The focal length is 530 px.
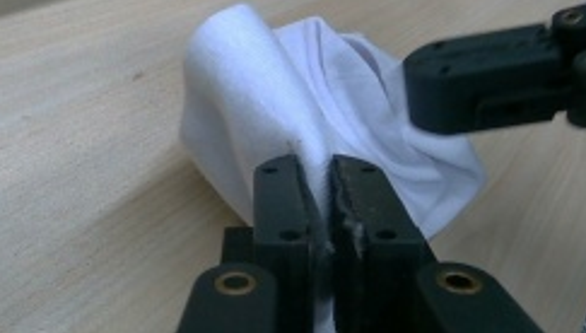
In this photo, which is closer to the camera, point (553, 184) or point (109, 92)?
point (109, 92)

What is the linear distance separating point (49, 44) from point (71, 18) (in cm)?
1.3

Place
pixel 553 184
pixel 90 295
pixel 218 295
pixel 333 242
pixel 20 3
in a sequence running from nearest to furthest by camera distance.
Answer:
pixel 218 295
pixel 333 242
pixel 90 295
pixel 20 3
pixel 553 184

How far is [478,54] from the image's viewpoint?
0.478ft

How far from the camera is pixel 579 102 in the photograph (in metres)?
0.14

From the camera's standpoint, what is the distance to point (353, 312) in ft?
0.26

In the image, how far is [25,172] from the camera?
0.438 feet

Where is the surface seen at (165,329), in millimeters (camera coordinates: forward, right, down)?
(137, -34, 43)

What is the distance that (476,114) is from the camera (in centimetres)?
14.5

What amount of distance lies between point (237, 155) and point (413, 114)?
62mm

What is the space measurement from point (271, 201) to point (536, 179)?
0.747ft

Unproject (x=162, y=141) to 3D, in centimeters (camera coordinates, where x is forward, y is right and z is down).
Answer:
(16.1, -4.0, -0.8)

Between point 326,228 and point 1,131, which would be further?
point 1,131

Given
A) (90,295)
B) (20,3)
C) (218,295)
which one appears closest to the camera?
(218,295)

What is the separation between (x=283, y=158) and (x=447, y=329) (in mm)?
49

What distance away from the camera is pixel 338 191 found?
0.09 metres

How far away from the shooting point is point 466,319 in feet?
0.20

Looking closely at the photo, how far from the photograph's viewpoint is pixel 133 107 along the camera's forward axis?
0.16 metres

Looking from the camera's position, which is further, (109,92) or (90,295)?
(109,92)

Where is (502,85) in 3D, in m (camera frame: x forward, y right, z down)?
(0.141, 0.056, -0.022)

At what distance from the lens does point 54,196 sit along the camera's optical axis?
5.33 inches

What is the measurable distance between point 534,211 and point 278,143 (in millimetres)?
202

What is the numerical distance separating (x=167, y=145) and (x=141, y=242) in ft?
0.11
